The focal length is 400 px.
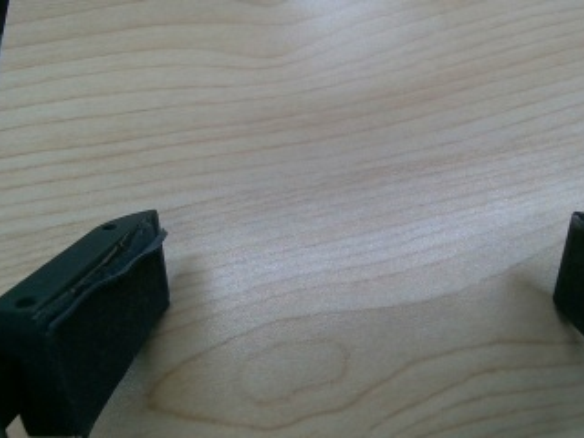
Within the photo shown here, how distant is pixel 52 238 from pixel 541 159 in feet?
0.542

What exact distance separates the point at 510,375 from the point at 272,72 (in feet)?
0.430

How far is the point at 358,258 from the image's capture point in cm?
12.1

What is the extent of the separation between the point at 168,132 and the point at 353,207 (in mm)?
72

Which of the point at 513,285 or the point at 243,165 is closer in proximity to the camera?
the point at 513,285

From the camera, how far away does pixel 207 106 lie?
0.494 ft

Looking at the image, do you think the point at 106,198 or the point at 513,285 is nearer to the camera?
the point at 513,285

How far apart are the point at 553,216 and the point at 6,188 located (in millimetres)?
183

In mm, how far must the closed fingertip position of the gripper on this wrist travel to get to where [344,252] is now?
15

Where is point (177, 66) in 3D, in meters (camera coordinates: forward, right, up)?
(0.160, -0.045, 0.060)

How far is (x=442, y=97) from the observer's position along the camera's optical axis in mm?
144

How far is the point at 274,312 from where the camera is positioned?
11.7 centimetres

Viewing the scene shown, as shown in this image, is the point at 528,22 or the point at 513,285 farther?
the point at 528,22

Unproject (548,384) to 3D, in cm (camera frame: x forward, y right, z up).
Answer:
(10.2, 7.0, -4.5)

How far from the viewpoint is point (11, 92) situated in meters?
0.161

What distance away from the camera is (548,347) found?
106 mm

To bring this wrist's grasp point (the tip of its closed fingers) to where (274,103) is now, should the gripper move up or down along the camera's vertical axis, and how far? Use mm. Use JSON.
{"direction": "up", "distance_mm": 45}

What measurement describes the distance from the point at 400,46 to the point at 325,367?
0.125m

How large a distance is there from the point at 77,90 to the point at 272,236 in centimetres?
10.0

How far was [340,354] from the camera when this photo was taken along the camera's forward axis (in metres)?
0.110

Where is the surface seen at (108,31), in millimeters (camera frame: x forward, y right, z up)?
(171, -77, 79)

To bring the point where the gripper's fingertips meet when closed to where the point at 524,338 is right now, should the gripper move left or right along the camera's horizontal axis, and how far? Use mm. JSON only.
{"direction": "right", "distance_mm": 48}

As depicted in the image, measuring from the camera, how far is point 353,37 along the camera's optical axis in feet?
0.525

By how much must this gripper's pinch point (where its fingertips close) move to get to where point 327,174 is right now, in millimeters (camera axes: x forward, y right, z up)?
(24, -5, 17)

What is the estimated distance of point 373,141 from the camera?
138 mm
